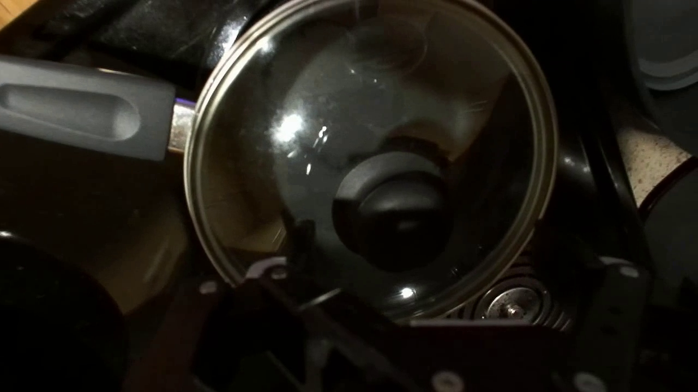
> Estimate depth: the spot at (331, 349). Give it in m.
Around 0.092 m
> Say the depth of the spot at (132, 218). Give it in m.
Around 0.296 m
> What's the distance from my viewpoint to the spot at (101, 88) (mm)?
Around 170 mm
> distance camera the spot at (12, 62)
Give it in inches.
Around 6.1 in
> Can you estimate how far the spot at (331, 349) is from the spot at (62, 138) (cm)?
Around 15.7 cm
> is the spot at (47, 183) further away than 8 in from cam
Yes
